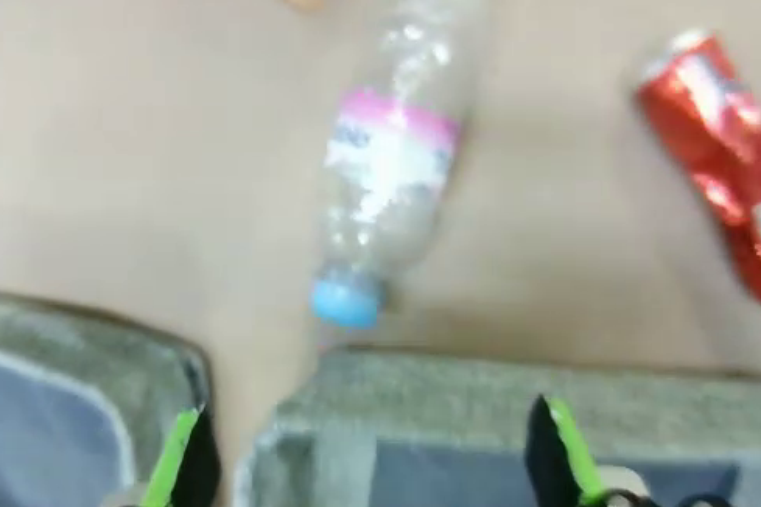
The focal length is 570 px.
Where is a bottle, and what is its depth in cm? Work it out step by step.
Position in the image: (394, 146)
Opposite edges: (334, 124), (455, 160)
Size in pixels = sqrt((455 - 334)^2 + (160 - 124)^2) = 126 px
Real size: about 5.4 cm
Depth = focal length * real size / size in pixels = 570 * 5.4 / 126 = 24.4 cm
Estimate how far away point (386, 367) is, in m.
0.264
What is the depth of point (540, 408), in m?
0.128
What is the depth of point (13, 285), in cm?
36.0
